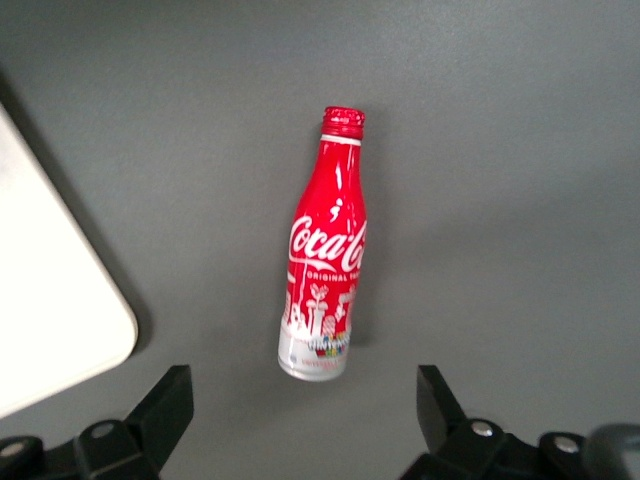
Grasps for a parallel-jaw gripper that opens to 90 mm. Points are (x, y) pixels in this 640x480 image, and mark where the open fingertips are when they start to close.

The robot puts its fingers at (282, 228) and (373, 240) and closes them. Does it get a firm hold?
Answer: Yes

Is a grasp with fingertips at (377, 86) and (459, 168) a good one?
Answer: No

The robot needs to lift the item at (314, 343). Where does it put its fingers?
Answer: [[276, 236], [377, 249]]

